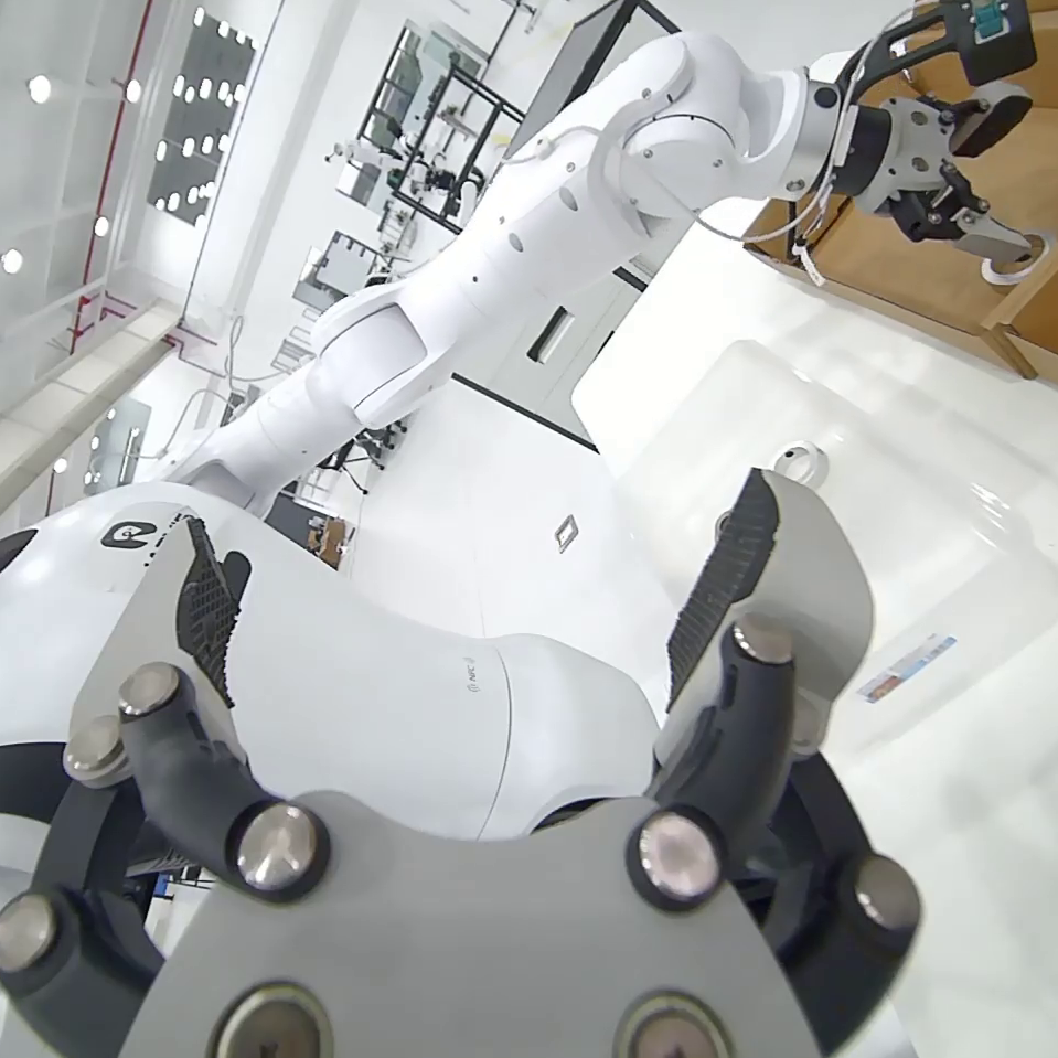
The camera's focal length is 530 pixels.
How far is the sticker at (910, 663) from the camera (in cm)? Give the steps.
Actual size ≈ 6.8 cm
Opposite edges: (865, 698), (948, 636)
Apparent size = √((948 - 865)² + (698 - 636)²) = 104 px
Distance from the camera = focal length × actual size / apparent size = 530 × 6.8 / 104 = 34.7 cm
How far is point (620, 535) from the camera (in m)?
1.60
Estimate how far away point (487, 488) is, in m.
2.81
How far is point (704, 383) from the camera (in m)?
0.64
